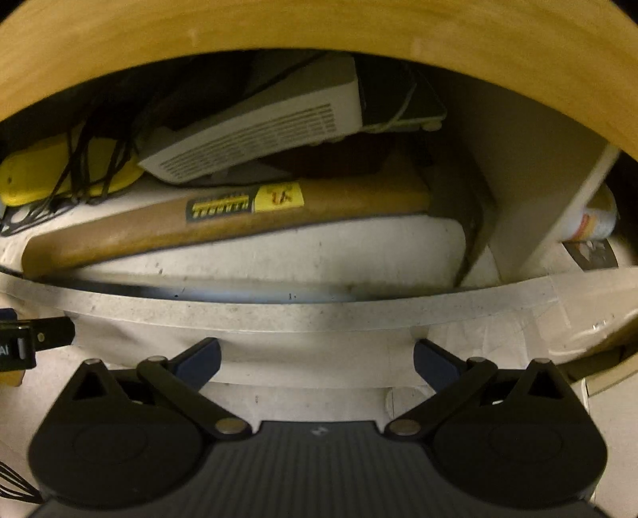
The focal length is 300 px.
If you measured the yellow label at pixel (278, 197) with a tape, what would you get along its longest side?
About 2.5 cm.
Hey, which is nearer the camera, the white vented box or the yellow label at pixel (278, 197)?
The white vented box.
